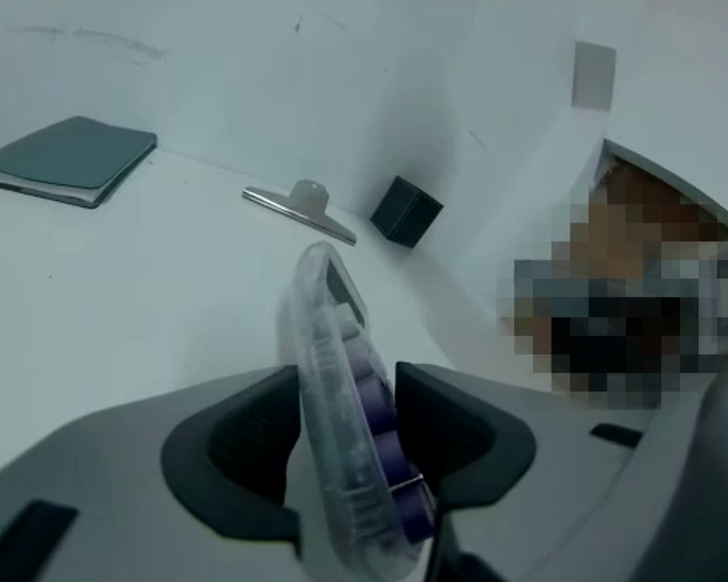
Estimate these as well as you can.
Prompt: At what distance from the camera does the surface at (446,341) appear? Reply in plain English.
Response: 32.6 cm, roughly.

Prompt: is the surface at (237,308) further away than 8 cm from cam
Response: Yes

Prompt: Work out how far the surface at (199,345) is from the camera's viewpoint. Reply in plain English.
Response: 13.6 cm, roughly.

